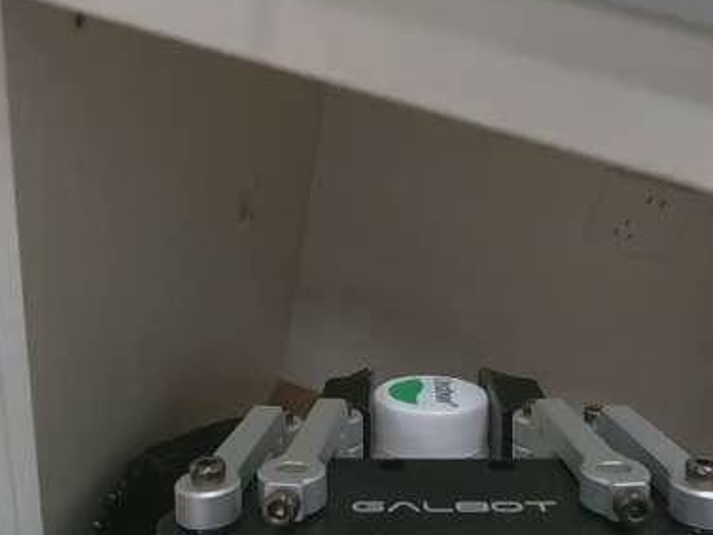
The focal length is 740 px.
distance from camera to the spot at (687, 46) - 18.5 cm.
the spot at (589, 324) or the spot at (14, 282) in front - The spot at (14, 282).
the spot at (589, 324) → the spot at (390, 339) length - 22.2 cm.
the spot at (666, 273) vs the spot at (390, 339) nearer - The spot at (666, 273).
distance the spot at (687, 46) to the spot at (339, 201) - 62.2 cm.
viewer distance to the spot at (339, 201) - 79.8 cm.
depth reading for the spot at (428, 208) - 77.1 cm.
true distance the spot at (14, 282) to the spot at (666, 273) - 60.7 cm.
